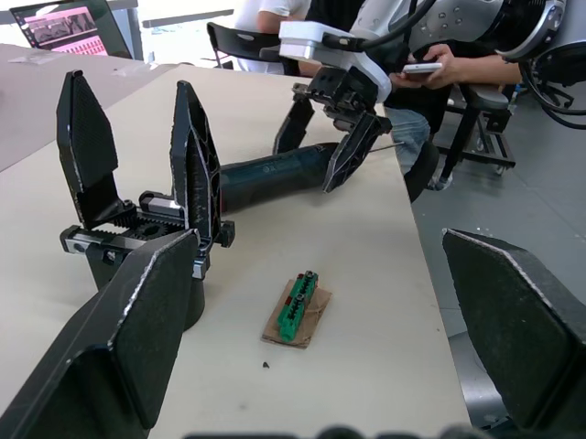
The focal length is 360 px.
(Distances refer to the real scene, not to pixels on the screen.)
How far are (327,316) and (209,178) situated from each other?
0.395ft

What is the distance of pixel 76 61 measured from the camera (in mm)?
705

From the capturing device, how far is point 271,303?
24.0 centimetres

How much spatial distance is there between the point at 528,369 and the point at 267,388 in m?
0.150

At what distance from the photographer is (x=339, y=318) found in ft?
0.763

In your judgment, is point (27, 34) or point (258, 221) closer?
point (258, 221)

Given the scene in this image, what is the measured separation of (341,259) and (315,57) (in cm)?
16.8

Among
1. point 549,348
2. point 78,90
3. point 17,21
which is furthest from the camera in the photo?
point 17,21

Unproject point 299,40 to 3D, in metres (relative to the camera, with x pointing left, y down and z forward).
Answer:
(-0.006, -0.144, 0.294)

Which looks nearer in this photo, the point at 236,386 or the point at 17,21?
the point at 236,386

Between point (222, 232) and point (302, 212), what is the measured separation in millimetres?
141

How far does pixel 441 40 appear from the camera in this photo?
1.011ft

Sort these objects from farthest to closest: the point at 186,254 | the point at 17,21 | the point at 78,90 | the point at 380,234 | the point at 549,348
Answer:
the point at 17,21, the point at 380,234, the point at 78,90, the point at 186,254, the point at 549,348

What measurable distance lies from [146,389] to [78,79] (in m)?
0.152

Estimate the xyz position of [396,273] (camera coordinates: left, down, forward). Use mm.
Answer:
(-77, 43, 269)

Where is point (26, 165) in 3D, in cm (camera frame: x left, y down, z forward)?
(28.1, -5.5, 37.7)

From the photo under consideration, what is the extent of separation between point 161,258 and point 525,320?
0.074 metres

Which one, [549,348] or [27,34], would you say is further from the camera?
[27,34]

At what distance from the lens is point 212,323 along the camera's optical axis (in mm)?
224

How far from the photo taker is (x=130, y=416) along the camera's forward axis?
0.218ft

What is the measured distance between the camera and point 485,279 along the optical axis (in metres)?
0.081

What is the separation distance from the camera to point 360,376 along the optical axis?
0.200 meters

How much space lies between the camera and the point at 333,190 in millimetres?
361
